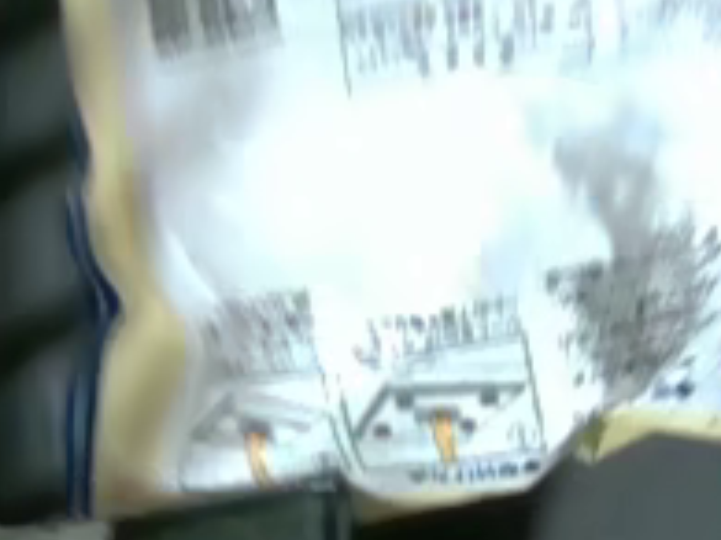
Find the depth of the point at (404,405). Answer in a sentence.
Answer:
The distance from the camera to the point at (404,405) is 194 millimeters.
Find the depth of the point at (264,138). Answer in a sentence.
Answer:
The distance from the camera to the point at (264,138) is 203 millimeters.
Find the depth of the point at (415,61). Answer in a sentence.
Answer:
The distance from the camera to the point at (415,61) is 194 millimeters.
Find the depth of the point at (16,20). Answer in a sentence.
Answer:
The distance from the camera to the point at (16,20) is 254 millimeters.
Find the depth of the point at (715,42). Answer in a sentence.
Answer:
The distance from the camera to the point at (715,42) is 184 millimeters.
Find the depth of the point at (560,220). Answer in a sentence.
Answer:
The distance from the camera to the point at (560,220) is 189 millimeters.
